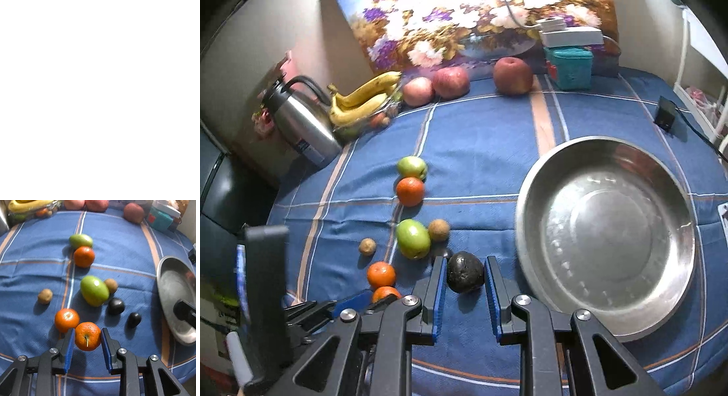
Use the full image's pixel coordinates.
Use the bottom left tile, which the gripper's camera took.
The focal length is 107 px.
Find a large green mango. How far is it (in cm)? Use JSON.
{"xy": [95, 291], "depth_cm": 15.3}
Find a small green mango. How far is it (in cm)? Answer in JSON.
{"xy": [80, 240], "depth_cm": 18.3}
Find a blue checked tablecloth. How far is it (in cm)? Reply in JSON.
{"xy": [15, 277], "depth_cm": 18.5}
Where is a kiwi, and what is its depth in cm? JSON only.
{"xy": [111, 285], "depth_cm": 17.3}
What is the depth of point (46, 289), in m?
0.168
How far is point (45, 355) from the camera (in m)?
0.072
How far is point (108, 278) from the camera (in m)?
0.180
